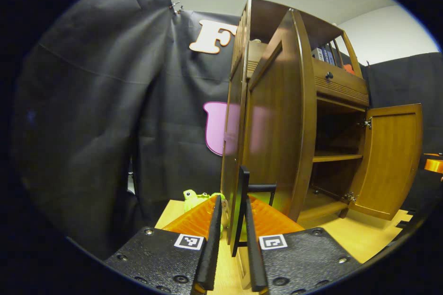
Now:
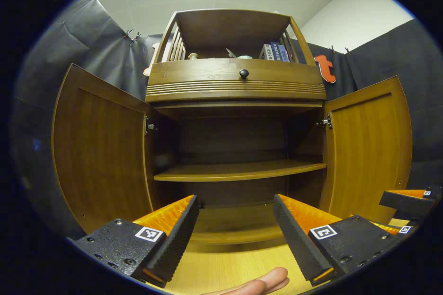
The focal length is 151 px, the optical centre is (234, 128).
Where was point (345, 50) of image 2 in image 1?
[366, 63]
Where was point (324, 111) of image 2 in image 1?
[366, 115]
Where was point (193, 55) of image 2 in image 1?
[256, 41]
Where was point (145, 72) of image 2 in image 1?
[191, 47]
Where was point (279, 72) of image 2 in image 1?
[345, 79]
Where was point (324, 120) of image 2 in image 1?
[366, 122]
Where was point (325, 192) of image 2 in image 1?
[357, 177]
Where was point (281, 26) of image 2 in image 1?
[332, 35]
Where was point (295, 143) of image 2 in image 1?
[330, 137]
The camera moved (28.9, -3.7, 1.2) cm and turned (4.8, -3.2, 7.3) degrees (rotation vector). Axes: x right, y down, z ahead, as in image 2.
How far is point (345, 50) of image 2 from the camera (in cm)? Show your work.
In image 1: (366, 63)
Lens distortion: too large to triangulate
Depth by eye ≈ 92.9 cm
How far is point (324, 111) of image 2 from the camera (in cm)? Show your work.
In image 1: (366, 115)
Lens distortion: too large to triangulate
Depth by eye ≈ 42.6 cm
